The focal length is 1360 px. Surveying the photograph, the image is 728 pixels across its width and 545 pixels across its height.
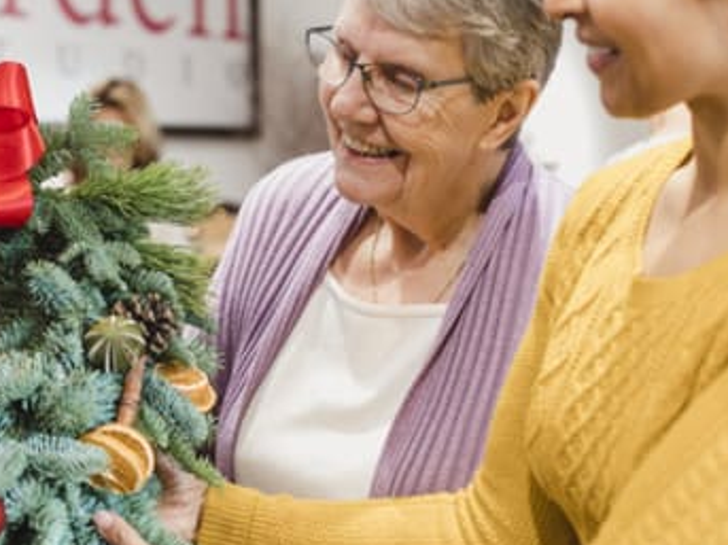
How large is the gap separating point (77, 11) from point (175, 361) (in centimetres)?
390

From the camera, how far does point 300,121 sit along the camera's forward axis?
592 cm

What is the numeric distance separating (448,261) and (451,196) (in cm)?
8

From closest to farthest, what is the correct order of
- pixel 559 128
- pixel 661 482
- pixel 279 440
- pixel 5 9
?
pixel 661 482, pixel 279 440, pixel 5 9, pixel 559 128

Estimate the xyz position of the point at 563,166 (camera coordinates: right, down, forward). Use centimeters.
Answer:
(101, -53, 687)

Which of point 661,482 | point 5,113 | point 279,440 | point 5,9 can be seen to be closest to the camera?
point 661,482

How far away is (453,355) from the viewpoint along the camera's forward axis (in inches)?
60.4

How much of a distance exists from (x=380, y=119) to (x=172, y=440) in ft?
1.63

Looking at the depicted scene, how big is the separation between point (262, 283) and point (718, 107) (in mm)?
746

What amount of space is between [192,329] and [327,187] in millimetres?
464

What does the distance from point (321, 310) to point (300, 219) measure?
144 millimetres

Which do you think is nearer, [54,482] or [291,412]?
[54,482]

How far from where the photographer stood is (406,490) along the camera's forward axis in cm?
148

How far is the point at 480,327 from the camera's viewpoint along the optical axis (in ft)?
5.04

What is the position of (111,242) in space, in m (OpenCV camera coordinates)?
(-0.23, -0.03, 1.23)

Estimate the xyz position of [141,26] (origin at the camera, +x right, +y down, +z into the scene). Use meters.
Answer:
(-0.84, -0.93, 5.18)

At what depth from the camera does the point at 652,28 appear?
3.44 feet

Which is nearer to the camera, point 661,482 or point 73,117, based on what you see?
point 661,482

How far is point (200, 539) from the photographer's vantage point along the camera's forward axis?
1.46m

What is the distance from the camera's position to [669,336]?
42.8 inches

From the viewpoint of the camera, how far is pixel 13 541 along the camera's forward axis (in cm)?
110

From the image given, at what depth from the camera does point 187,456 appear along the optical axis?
1.27m

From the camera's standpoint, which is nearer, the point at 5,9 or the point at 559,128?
the point at 5,9
